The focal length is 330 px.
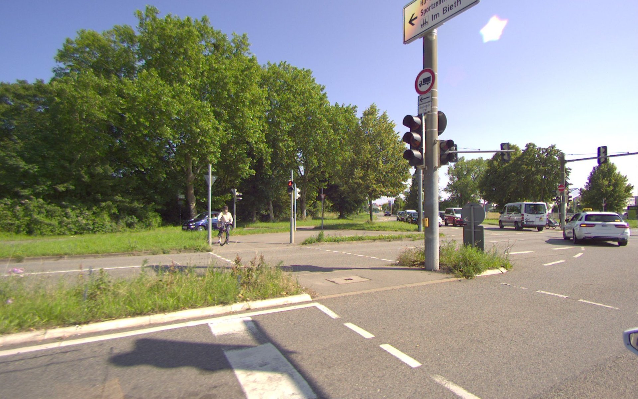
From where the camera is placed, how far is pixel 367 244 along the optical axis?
14099 mm

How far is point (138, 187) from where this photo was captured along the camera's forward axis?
2584 centimetres

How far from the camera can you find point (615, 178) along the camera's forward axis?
5529 cm

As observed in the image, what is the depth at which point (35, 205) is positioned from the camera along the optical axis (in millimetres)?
19367

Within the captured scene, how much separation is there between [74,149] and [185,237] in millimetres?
12914

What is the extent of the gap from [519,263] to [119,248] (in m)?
12.8

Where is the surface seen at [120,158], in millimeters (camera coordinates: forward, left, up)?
(22811, 14004, 2880)

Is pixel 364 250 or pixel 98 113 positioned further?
pixel 98 113

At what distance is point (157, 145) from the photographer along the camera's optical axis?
22.1 meters

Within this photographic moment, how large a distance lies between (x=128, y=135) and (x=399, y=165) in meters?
20.0

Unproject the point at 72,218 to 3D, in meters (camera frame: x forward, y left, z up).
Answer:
(20.19, 15.36, -1.00)

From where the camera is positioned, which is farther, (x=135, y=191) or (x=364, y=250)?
(x=135, y=191)

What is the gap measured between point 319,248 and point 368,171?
1379 cm

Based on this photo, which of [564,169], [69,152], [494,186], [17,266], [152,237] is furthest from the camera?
[494,186]

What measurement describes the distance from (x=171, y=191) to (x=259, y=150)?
27.0ft

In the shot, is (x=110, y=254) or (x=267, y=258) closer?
(x=267, y=258)

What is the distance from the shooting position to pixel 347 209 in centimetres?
5669

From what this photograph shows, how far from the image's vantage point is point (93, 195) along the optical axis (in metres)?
22.0

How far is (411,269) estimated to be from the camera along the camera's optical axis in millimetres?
7477

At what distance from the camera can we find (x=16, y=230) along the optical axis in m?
18.8

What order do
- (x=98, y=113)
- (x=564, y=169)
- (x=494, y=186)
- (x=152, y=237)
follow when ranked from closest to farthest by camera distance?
1. (x=152, y=237)
2. (x=98, y=113)
3. (x=564, y=169)
4. (x=494, y=186)

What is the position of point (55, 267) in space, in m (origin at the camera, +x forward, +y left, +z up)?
(8.50, 6.90, -1.63)

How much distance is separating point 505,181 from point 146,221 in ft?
190
